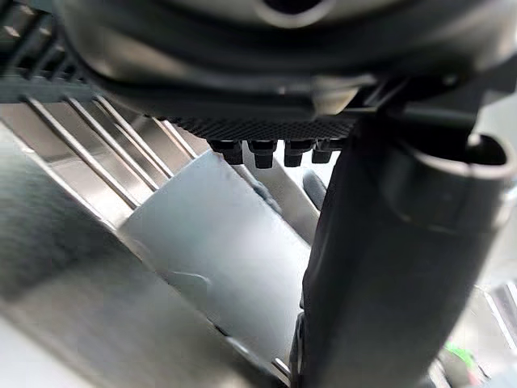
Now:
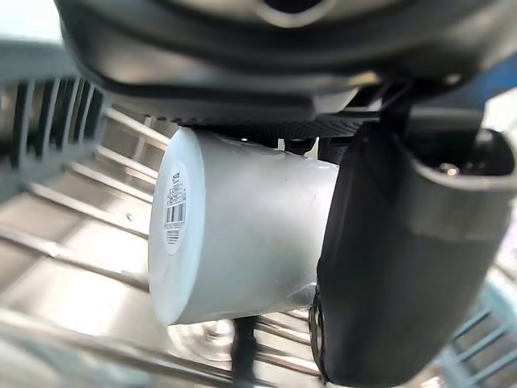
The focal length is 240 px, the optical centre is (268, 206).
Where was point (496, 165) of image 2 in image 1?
on the gripper
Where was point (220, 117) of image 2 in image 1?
on the gripper
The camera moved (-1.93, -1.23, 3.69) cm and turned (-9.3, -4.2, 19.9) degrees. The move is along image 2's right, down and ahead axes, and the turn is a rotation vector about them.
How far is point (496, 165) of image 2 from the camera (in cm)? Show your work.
Same point in image 1: it moves with the camera, so can't triangulate
Depth ≈ 4.4 cm
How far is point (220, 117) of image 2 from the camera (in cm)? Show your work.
Same point in image 1: it moves with the camera, so can't triangulate
Depth ≈ 6.4 cm
